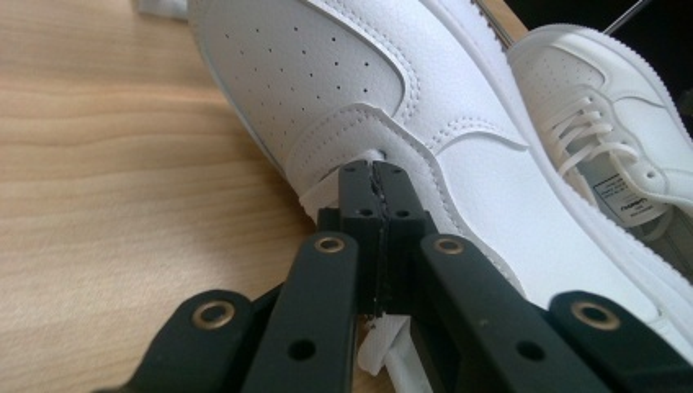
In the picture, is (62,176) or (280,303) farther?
(62,176)

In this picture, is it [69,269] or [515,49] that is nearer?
[69,269]

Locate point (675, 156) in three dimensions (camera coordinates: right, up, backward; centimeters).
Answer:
(25.7, 3.2, -27.5)

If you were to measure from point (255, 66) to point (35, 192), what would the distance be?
0.093 meters

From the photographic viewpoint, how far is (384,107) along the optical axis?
11.9 centimetres

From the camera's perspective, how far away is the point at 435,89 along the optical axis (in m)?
0.120

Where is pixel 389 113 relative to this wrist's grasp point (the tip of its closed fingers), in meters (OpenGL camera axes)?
(0.005, 0.035, -0.006)

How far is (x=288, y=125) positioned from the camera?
13.9 centimetres

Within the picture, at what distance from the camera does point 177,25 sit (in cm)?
20.6

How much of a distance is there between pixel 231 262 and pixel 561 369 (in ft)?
0.421

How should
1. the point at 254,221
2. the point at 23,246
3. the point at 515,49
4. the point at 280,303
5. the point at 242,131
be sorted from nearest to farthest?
the point at 280,303 < the point at 23,246 < the point at 254,221 < the point at 242,131 < the point at 515,49

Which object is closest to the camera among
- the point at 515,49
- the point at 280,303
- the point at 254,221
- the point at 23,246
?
the point at 280,303

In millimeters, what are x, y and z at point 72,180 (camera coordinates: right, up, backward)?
(-106, 6, -136)

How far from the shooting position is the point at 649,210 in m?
0.289

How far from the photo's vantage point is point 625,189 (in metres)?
0.290

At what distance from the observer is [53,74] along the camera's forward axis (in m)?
0.154

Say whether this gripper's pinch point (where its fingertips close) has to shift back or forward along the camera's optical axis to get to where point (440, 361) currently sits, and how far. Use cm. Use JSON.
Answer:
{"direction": "back", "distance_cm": 4.1}

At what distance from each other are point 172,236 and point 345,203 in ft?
0.292

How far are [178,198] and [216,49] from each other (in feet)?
0.212

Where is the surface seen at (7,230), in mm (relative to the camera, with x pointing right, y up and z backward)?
(-114, -11, -118)

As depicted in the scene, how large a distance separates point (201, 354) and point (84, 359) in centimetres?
8.8

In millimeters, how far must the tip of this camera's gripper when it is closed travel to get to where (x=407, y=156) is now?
24

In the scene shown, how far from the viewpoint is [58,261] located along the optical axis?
0.120m

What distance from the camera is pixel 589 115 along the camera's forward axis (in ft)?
0.992

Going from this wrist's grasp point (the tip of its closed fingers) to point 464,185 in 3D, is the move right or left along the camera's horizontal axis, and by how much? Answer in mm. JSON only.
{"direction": "right", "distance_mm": 30}

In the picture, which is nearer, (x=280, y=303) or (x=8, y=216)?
(x=280, y=303)
